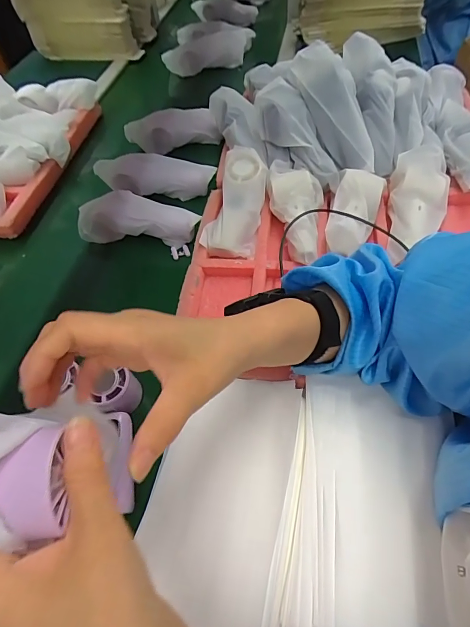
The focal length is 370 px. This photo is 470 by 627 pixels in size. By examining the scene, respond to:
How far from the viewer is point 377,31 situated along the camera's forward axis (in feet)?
2.967

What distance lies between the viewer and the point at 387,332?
0.331 m

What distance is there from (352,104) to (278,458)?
47.3 centimetres

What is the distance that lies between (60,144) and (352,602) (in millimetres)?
763

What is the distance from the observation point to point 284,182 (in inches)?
20.89

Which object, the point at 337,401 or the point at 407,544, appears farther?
the point at 337,401

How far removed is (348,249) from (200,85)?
0.708m

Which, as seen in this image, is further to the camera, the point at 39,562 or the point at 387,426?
the point at 387,426

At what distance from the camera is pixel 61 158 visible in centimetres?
67.6

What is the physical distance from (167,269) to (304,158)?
0.909 feet

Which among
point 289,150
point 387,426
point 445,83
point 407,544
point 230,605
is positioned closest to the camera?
point 230,605

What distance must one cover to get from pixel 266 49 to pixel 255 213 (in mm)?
1159

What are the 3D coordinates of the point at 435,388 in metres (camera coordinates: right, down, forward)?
(0.164, 0.062, 0.301)

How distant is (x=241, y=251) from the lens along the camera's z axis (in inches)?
20.30

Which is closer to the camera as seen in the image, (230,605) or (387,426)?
(230,605)

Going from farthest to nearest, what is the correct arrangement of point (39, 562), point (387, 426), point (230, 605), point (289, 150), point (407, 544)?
point (289, 150) > point (387, 426) > point (407, 544) > point (230, 605) > point (39, 562)

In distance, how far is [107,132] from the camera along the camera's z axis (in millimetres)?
862

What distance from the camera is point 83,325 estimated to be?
0.209 meters

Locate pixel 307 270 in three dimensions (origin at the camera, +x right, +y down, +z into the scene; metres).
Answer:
(0.069, -0.040, 0.355)

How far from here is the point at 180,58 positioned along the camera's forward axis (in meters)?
0.890

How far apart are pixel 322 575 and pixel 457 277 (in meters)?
0.254

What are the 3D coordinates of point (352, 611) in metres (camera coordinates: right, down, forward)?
(0.091, 0.229, 0.276)

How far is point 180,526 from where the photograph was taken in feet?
1.019
